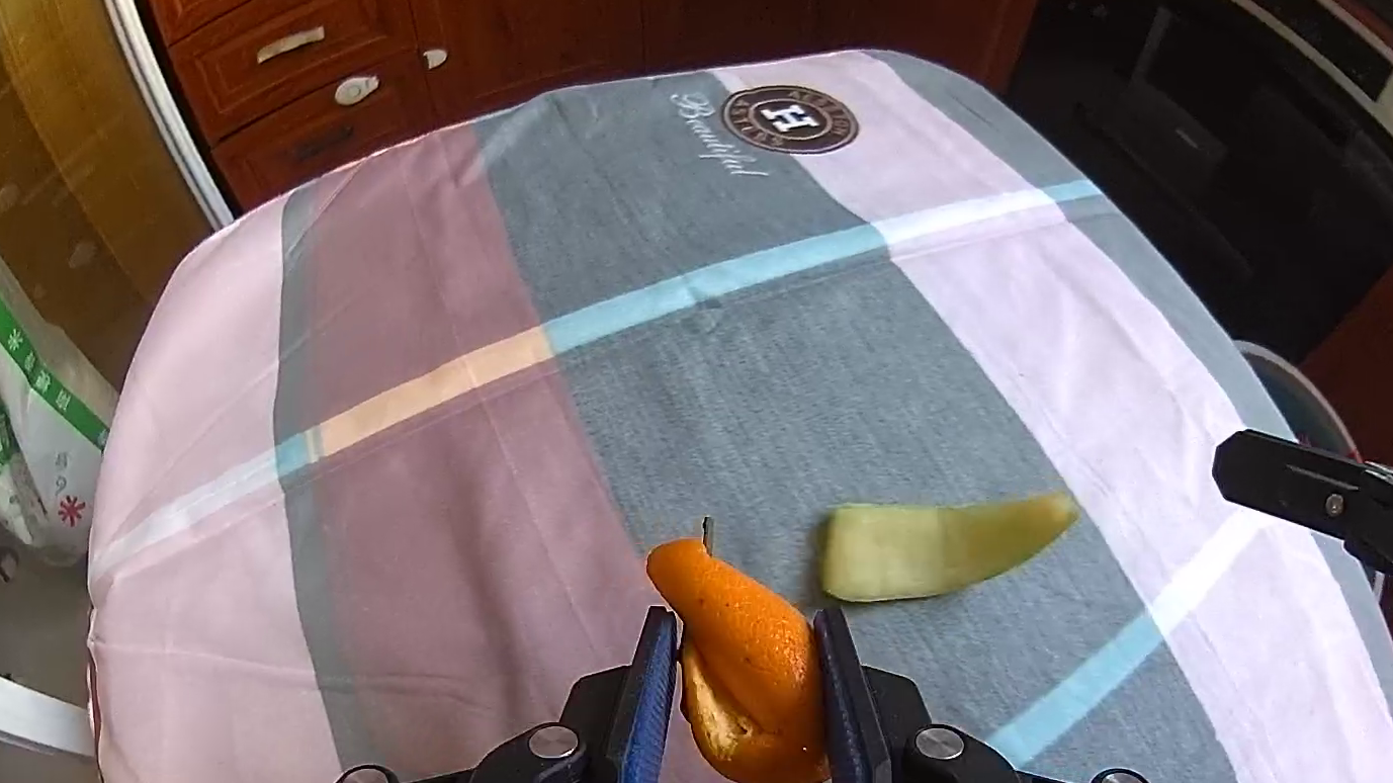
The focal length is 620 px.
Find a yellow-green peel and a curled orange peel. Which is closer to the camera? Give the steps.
Yellow-green peel: pixel (942, 551), depth ≈ 19.7 cm
Curled orange peel: pixel (748, 675), depth ≈ 10.0 cm
Comparison: 10.0 < 19.7
Closer: curled orange peel
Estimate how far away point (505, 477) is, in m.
0.21
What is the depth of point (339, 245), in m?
0.26
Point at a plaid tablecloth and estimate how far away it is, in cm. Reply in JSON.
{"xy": [453, 342], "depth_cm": 23.5}
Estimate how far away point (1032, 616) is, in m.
0.20
